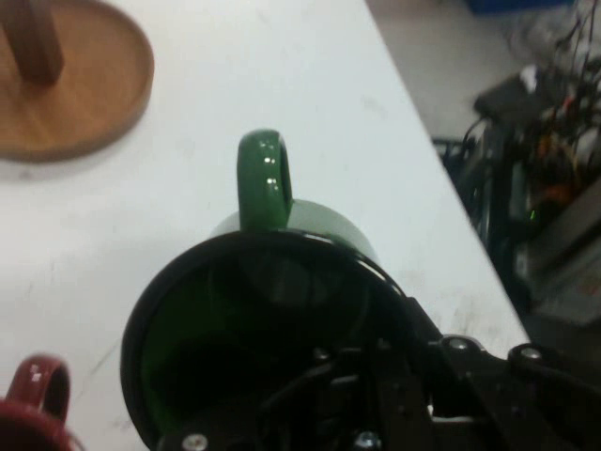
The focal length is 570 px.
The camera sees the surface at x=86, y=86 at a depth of 39 centimeters.
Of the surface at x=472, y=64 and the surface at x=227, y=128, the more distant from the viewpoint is the surface at x=472, y=64.
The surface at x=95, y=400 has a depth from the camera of 30 centimeters.
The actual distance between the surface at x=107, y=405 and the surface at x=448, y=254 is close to 22 centimeters.
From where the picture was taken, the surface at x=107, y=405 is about 30 centimeters away.
